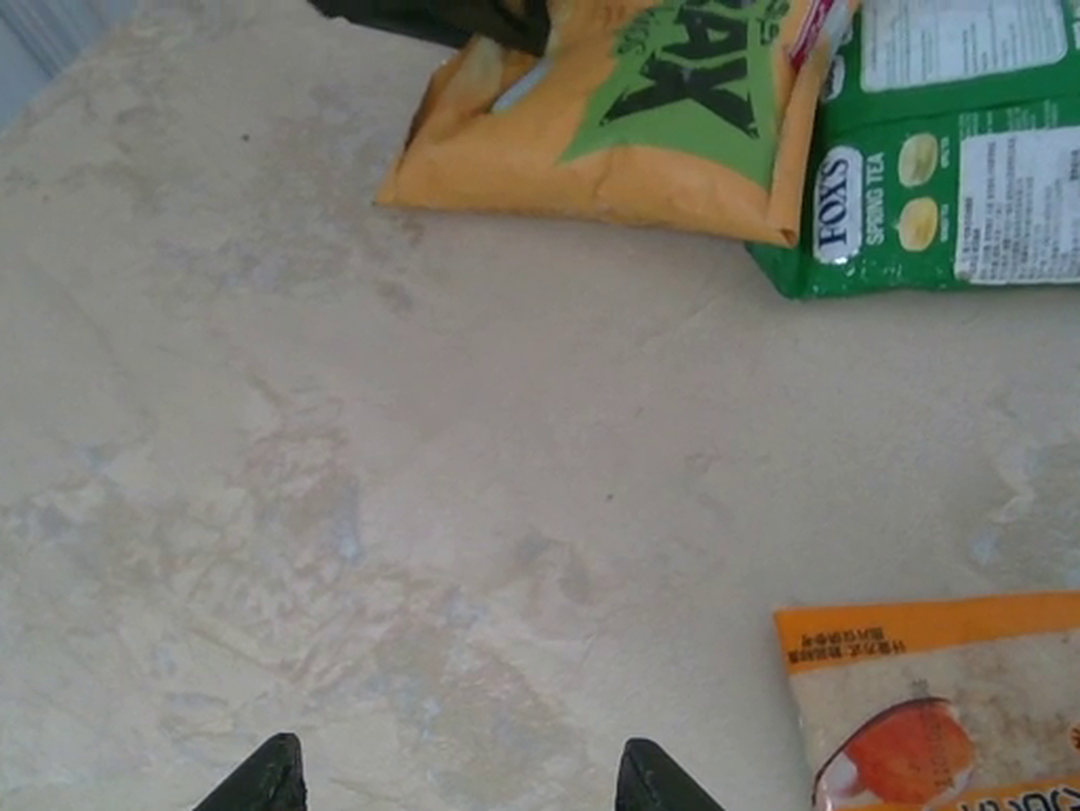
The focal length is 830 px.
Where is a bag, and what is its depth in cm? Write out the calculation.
Position in the image: (660, 114)
Edges: (431, 84), (812, 122)
Size in pixels = √((812 - 431)² + (122 - 84)²) = 383 px
Real size ≈ 14.2 cm
Distance = focal length × real size / size in pixels = 830 × 14.2 / 383 = 30.8 cm
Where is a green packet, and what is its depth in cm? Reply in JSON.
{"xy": [992, 177], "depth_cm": 25.9}
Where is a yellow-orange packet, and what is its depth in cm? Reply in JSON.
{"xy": [969, 725], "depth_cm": 20.9}
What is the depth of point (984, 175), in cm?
26.0
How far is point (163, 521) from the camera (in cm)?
31.6
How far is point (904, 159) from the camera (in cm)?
27.2
